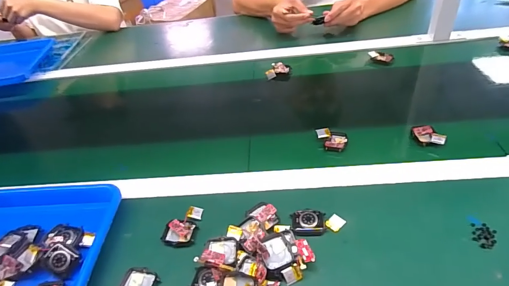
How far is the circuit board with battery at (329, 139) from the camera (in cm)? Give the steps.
Edge pixels: (315, 130), (348, 140)
Actual span ≈ 6.1 cm
Apparent span = √((348 - 315)² + (140 - 130)²) = 34 px
Focal length ≈ 330 px
Depth = focal length × actual span / apparent span = 330 × 6.1 / 34 = 59.2 cm
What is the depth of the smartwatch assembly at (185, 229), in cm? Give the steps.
Edge pixels: (191, 205), (177, 247)
Actual span ≈ 6.4 cm
Apparent span = √((191 - 177)² + (247 - 205)²) = 44 px
Depth = focal length × actual span / apparent span = 330 × 6.4 / 44 = 48.0 cm
